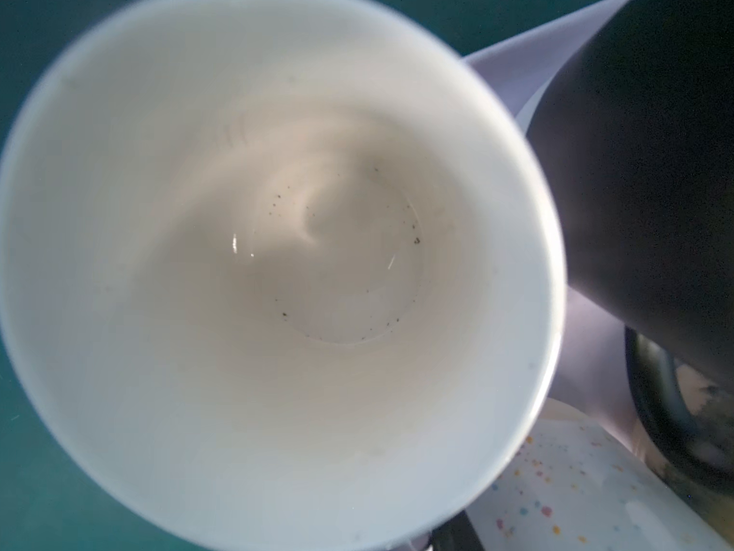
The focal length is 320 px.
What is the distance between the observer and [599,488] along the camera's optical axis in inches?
3.51

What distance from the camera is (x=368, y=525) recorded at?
61 millimetres

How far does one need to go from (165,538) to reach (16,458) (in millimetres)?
78

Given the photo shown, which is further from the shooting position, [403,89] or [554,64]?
[554,64]

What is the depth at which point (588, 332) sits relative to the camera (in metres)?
0.14

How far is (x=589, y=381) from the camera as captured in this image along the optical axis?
143mm

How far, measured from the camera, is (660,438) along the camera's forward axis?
0.09m

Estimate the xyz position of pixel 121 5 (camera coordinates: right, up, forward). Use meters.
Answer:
(-0.080, 0.082, 0.122)

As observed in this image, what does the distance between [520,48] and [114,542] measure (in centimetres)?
28.3

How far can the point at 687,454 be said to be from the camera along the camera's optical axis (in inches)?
3.19

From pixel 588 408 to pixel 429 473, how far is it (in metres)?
0.13

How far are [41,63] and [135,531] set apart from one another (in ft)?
0.64

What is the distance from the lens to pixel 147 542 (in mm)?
170

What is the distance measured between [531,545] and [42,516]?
0.23 m

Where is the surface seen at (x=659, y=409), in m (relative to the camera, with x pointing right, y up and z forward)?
(0.088, -0.037, 0.087)

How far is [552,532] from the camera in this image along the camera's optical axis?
8.1cm

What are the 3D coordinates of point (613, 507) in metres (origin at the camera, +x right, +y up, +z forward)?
(0.073, -0.064, 0.084)

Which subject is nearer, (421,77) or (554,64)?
(421,77)

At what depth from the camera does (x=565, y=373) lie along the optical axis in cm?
14.3

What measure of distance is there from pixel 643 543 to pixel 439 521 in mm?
68
